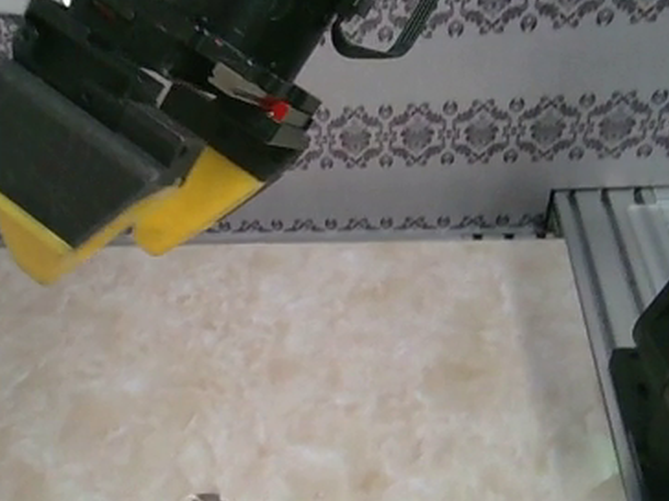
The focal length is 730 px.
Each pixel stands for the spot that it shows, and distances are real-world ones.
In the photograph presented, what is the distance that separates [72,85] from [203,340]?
0.460 m

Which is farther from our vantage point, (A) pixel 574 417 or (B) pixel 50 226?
(A) pixel 574 417

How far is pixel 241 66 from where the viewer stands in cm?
22.2

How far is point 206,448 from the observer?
1.820ft

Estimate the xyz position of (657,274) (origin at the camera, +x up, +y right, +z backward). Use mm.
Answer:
(-23, 275, -671)

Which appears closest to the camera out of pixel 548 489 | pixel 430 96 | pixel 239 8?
pixel 239 8

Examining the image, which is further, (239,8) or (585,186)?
(585,186)

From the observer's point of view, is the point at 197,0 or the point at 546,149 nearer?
the point at 197,0

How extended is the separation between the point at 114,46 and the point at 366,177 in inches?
22.31

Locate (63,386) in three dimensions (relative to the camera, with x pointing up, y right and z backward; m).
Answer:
(-0.120, -0.241, -0.611)

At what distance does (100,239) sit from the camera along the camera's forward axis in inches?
8.42

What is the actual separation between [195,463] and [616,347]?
0.346 metres

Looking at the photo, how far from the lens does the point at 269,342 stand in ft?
2.095

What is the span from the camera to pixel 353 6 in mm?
253

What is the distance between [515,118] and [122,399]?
44.5 centimetres

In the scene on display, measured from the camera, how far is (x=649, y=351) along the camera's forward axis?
46.9 cm

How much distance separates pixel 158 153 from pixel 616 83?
0.584 m

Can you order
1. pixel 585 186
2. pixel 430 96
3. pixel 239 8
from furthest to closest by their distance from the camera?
pixel 585 186, pixel 430 96, pixel 239 8

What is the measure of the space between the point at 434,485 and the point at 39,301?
42.4 centimetres

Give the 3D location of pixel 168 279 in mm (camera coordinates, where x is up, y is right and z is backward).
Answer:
(-29, -167, -711)

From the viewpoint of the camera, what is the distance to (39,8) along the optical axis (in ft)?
0.661

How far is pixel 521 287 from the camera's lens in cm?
67.2

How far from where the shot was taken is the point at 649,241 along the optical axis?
0.706m
